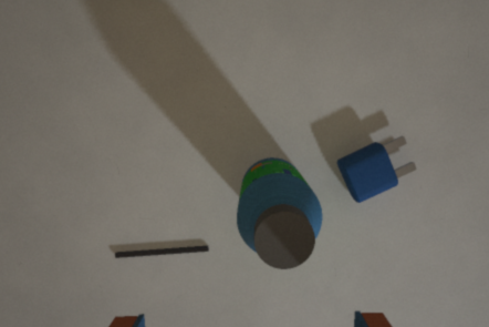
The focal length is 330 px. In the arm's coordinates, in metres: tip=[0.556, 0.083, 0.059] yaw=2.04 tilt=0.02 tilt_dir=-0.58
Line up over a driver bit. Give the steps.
Driver bit: at (162, 252)
Where the gripper would land: (251, 230)
Gap right in the image ≈ -0.074 m
Gap up in the image ≈ -0.016 m
Image right, in the arm's axes = (cos(yaw), sin(yaw)) = (cos(2.04), sin(2.04)) = (-0.452, 0.892)
Image up, in the arm's axes = (-sin(yaw), cos(yaw)) = (-0.892, -0.452)
Move = gap right · image right + gap up · image up = -0.074 · (-0.452, 0.892) + (-0.016) · (-0.892, -0.452) = (0.048, -0.059) m
Goal = tip + move = (0.556, 0.083) + (0.048, -0.059) = (0.604, 0.024) m
Length of the move = √(0.048² + (-0.059)²) = 0.076 m
Lined up already (within 0.02 m)? 0.076 ≥ 0.02, so no
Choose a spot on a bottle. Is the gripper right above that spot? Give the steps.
Bottle: at (278, 213)
Where the gripper would land: (251, 230)
Gap right in the image ≈ 0.013 m
Gap up in the image ≈ 0.050 m
Image right, in the arm's axes = (cos(yaw), sin(yaw)) = (cos(2.04), sin(2.04)) = (-0.452, 0.892)
Image up, in the arm's axes = (-sin(yaw), cos(yaw)) = (-0.892, -0.452)
Move = gap right · image right + gap up · image up = 0.013 · (-0.452, 0.892) + 0.050 · (-0.892, -0.452) = (-0.050, -0.011) m
Goal = tip + move = (0.556, 0.083) + (-0.050, -0.011) = (0.506, 0.072) m
Length of the move = √((-0.050)² + (-0.011)²) = 0.051 m
Lined up (within 0.02 m)? 0.051 ≥ 0.02, so no
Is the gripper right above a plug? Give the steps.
Plug: at (372, 170)
Where the gripper would land: (251, 230)
Gap right in the image ≈ 0.090 m
Gap up in the image ≈ 0.055 m
Image right, in the arm's axes = (cos(yaw), sin(yaw)) = (cos(2.04), sin(2.04)) = (-0.452, 0.892)
Image up, in the arm's axes = (-sin(yaw), cos(yaw)) = (-0.892, -0.452)
Move = gap right · image right + gap up · image up = 0.090 · (-0.452, 0.892) + 0.055 · (-0.892, -0.452) = (-0.090, 0.055) m
Goal = tip + move = (0.556, 0.083) + (-0.090, 0.055) = (0.466, 0.138) m
Length of the move = √((-0.090)² + 0.055²) = 0.105 m
Lined up (within 0.02 m)? 0.105 ≥ 0.02, so no
